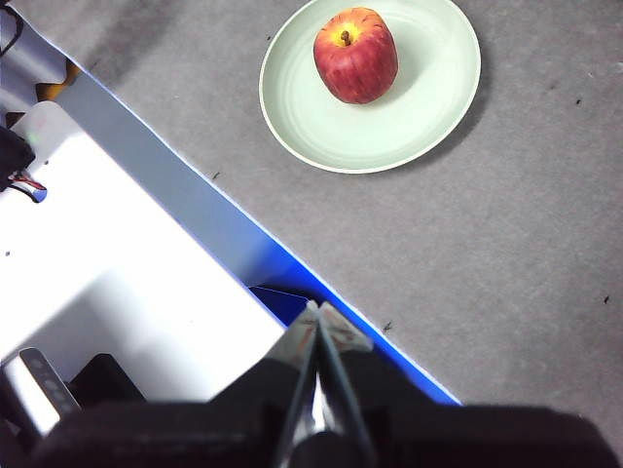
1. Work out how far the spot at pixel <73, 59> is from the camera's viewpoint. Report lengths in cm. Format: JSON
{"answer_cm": 52.0}
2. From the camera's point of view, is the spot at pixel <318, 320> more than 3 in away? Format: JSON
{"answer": true}
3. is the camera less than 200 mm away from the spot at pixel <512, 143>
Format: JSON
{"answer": false}
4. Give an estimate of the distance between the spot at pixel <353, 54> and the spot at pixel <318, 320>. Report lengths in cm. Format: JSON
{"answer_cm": 29.5}
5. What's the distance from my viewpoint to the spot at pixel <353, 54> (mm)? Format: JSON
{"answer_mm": 358}
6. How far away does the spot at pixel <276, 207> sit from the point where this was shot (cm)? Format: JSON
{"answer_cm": 41.1}
